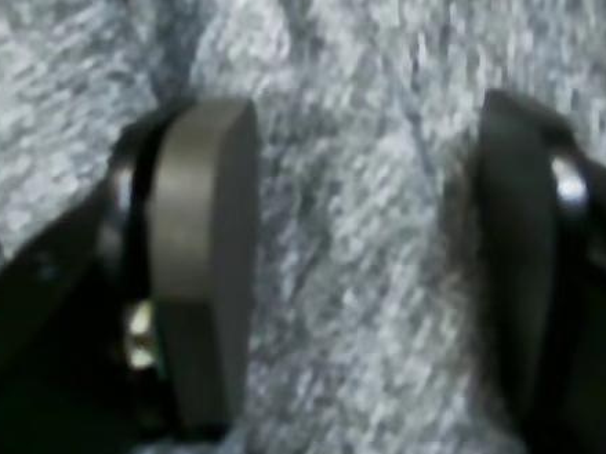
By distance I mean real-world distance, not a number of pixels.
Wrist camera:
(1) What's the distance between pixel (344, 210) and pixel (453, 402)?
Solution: 3.3 cm
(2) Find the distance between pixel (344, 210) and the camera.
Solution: 12.1 cm
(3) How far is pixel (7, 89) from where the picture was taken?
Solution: 11.6 cm
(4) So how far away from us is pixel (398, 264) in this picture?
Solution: 11.7 cm
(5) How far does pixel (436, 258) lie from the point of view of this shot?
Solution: 11.7 cm
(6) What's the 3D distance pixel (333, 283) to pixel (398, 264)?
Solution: 1.1 cm
